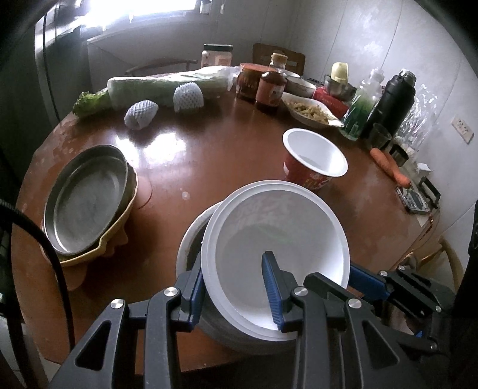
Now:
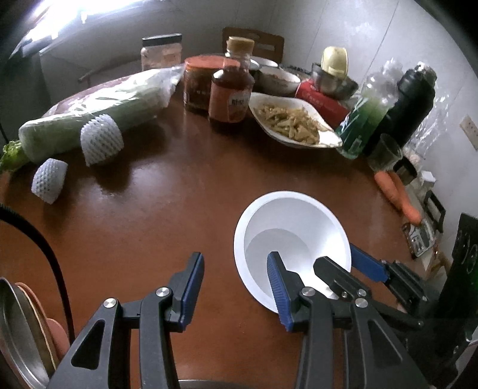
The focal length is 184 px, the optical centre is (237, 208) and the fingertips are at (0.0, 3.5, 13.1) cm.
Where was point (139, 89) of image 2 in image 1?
[214, 75]
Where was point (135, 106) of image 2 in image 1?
[211, 84]
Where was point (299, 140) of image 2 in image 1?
[314, 120]
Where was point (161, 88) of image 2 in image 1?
[228, 78]
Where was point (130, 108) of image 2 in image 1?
[207, 85]
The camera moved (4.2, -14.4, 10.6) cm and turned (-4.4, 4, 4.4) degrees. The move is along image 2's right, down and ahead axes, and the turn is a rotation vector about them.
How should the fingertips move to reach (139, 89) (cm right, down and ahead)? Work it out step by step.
Same point in image 1: (214, 75)
Lens distortion: too large to triangulate
Depth ≈ 19.6 cm
Right of the camera ≈ -14.1 cm
Down from the camera ≈ -17.2 cm
From the fingertips = (right, down, depth) - fingertips = (-14.1, -17.2, 19.6) - (0.0, 3.5, 13.1) = (-14.1, -20.7, 6.5) cm
Between the fingers? no
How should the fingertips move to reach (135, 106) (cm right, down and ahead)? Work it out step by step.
Same point in image 1: (211, 84)
Lens distortion: too large to triangulate
Depth ≈ 19.9 cm
Right of the camera ≈ -14.3 cm
Down from the camera ≈ -14.3 cm
From the fingertips = (right, down, depth) - fingertips = (-14.3, -14.3, 19.9) - (0.0, 3.5, 13.1) = (-14.3, -17.8, 6.8) cm
Between the fingers? no
